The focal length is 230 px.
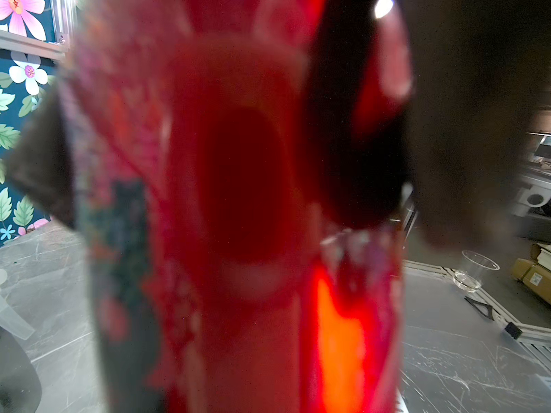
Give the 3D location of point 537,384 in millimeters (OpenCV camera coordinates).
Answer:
(554, 353, 518)

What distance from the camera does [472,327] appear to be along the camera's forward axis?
2.091 feet

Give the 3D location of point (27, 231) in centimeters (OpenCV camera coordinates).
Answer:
(-65.7, 6.2, 57.3)

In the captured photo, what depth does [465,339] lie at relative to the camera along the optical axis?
59.0cm

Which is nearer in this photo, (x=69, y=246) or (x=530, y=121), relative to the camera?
(x=530, y=121)

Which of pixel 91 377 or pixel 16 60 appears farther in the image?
pixel 16 60

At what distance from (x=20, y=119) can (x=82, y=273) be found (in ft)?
1.224

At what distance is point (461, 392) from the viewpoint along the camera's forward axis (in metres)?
0.454

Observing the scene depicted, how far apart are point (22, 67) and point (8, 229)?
0.358 metres

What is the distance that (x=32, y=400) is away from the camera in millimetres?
283

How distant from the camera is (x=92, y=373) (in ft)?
1.073

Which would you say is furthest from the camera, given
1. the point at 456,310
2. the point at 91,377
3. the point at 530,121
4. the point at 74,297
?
the point at 456,310

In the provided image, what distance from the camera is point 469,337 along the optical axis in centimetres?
60.0

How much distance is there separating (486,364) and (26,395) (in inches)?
33.03

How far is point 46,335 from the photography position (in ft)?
1.171

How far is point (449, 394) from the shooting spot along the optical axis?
443 mm

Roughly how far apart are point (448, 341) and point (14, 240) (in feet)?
3.516

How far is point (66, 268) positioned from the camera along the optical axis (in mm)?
489

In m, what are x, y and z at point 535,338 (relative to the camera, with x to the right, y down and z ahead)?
(0.690, 0.328, 0.651)

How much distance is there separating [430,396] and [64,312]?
68.0cm

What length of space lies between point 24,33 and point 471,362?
118.8 cm

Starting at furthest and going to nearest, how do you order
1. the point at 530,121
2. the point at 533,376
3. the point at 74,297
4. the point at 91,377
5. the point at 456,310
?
the point at 456,310
the point at 533,376
the point at 74,297
the point at 91,377
the point at 530,121

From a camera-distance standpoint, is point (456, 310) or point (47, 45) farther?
point (456, 310)
